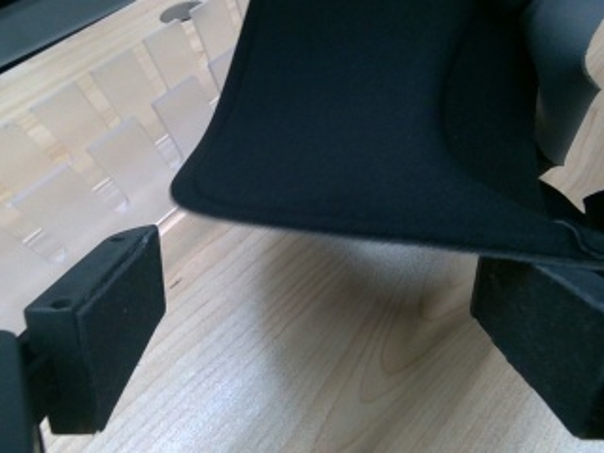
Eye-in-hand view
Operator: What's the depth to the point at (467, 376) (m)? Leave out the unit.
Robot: 0.166
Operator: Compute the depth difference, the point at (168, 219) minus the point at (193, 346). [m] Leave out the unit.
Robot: 0.050
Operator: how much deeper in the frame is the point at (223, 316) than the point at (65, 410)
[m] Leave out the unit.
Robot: 0.128
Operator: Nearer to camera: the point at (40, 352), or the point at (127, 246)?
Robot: point at (40, 352)
